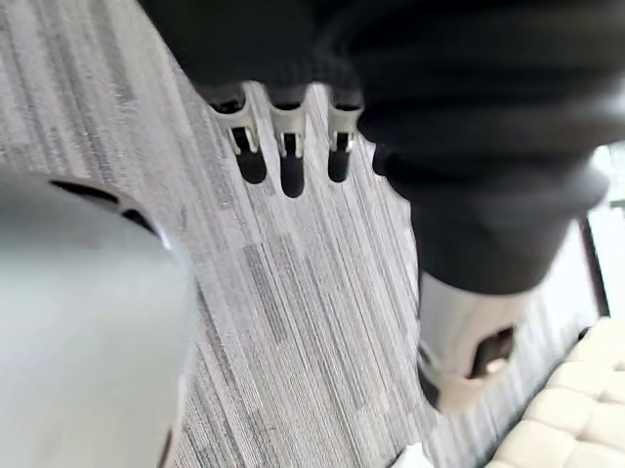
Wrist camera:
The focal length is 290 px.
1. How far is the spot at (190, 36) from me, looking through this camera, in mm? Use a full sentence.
The spot at (190, 36) sits 70 mm from the camera.
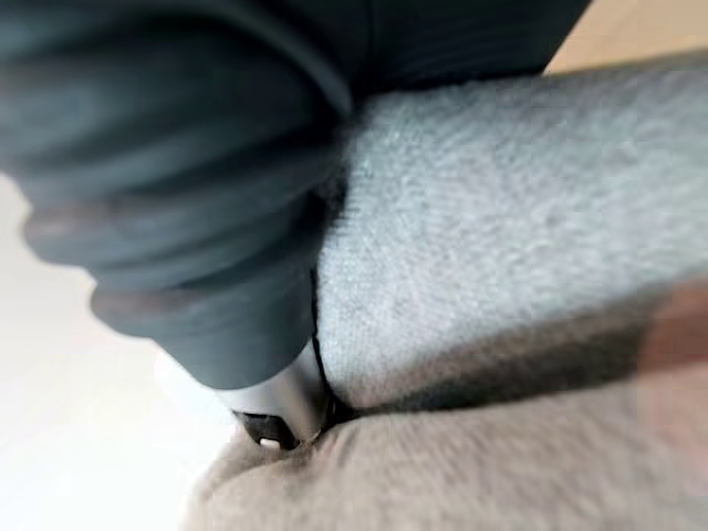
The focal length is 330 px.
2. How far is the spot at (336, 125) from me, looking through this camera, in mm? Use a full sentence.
The spot at (336, 125) sits 57 mm from the camera.
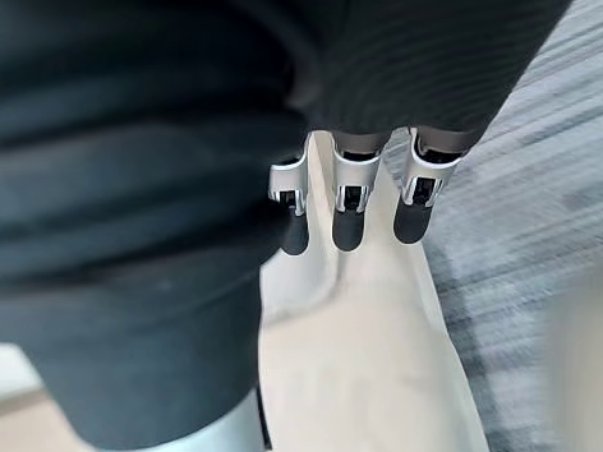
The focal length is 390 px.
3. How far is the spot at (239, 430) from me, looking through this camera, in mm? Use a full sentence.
The spot at (239, 430) sits 65 mm from the camera.
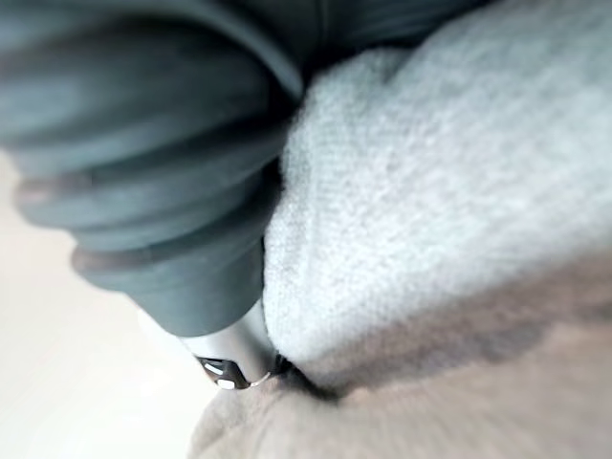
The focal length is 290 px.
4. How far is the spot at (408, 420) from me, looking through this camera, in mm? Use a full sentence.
The spot at (408, 420) sits 43 mm from the camera.
